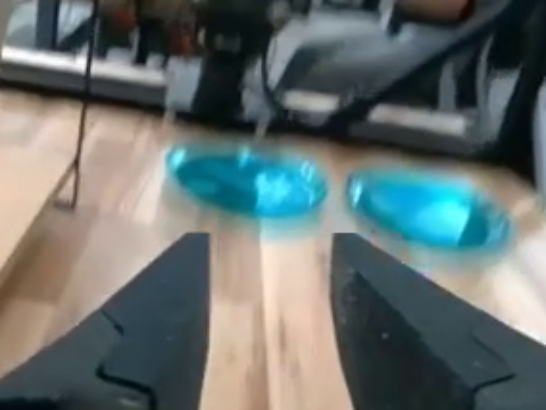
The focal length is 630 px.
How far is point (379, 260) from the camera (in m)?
0.092
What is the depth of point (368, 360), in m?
0.085
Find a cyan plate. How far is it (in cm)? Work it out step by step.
Location: (423, 206)
Endpoints: (347, 193), (509, 225)
Size in pixels = sqrt((509 - 347)^2 + (225 - 193)^2) = 165 px
Actual size: about 15.6 cm
Distance from the camera = focal length * actual size / size in pixels = 630 * 15.6 / 165 = 59.6 cm
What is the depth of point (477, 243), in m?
0.551
